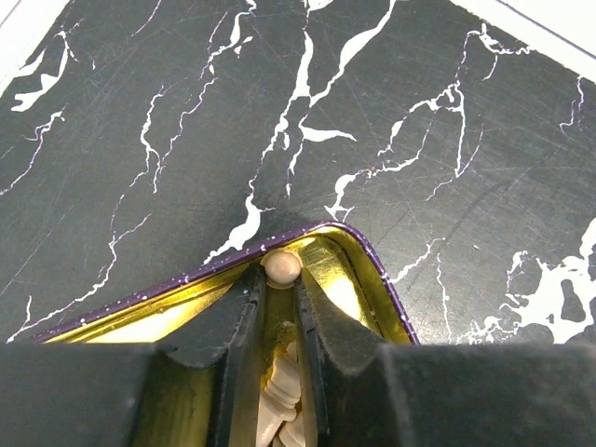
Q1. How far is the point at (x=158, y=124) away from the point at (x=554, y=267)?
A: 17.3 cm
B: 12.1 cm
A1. A: 17.3 cm

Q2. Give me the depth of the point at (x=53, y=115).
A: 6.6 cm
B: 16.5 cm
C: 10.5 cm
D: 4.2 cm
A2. B: 16.5 cm

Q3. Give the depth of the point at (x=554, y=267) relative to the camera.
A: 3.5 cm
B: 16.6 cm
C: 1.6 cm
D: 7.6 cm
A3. B: 16.6 cm

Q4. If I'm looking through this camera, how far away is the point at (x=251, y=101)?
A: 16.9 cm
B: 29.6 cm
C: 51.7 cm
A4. A: 16.9 cm

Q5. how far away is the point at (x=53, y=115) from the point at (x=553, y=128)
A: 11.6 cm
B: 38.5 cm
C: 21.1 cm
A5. C: 21.1 cm

